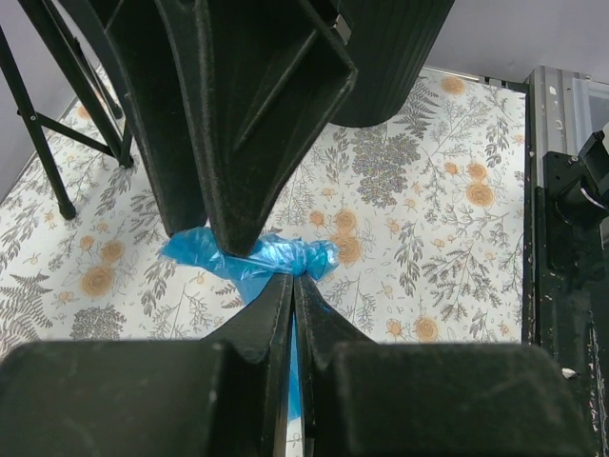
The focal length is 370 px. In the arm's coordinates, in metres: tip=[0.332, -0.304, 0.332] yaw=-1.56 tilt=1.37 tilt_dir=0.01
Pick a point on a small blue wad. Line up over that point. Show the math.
Small blue wad: pixel (276, 254)
Going straight down, the gripper lands at: (293, 277)
Offset right in the picture ≈ -0.006 m
Offset up in the picture ≈ 0.003 m
Picture right, in the arm's axes = (cos(yaw), sin(yaw)) = (cos(-1.56), sin(-1.56)) = (0.011, -1.000)
Picture up, in the arm's axes = (-sin(yaw), cos(yaw)) = (1.000, 0.011)
Move = offset right · picture right + offset up · picture up = -0.006 · (0.011, -1.000) + 0.003 · (1.000, 0.011) = (0.003, 0.006) m
Goal = tip + move = (0.332, -0.304) + (0.003, 0.006) = (0.335, -0.298) m
Length of the move = √(0.003² + 0.006²) = 0.007 m
Lined up to begin with (within 0.02 m)? 0.007 < 0.02, so yes
